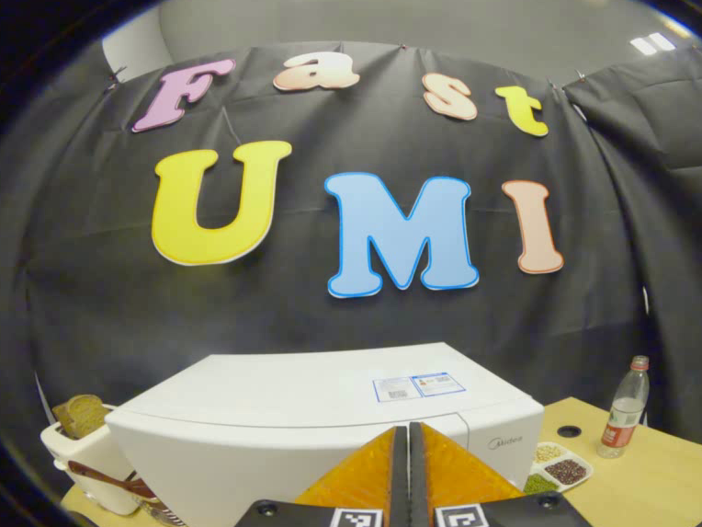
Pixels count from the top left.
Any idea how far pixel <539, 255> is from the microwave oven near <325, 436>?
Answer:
74.1 cm
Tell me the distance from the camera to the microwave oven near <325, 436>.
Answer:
18.5 cm
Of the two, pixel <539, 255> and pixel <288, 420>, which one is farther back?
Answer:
pixel <539, 255>
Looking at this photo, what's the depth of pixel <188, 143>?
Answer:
65.3 cm
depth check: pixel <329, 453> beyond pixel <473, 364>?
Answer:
no
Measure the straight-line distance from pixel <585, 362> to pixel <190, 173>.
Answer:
121.6 cm
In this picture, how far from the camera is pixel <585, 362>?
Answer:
60.1 cm
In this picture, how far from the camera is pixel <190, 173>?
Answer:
62.2 cm
